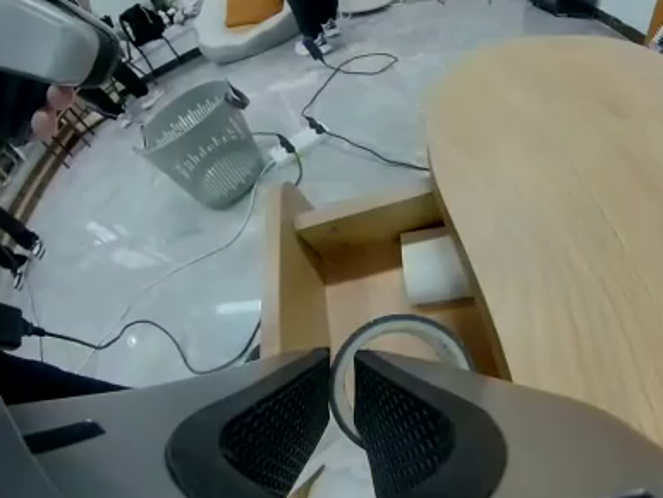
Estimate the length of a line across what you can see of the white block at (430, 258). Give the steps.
True size ≈ 6.2 cm
Edge pixels: (425, 231), (440, 305)
Size in pixels = √((440 − 425)² + (305 − 231)²) = 76 px
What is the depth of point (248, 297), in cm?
64.6
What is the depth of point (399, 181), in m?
0.731
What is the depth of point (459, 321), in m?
0.187
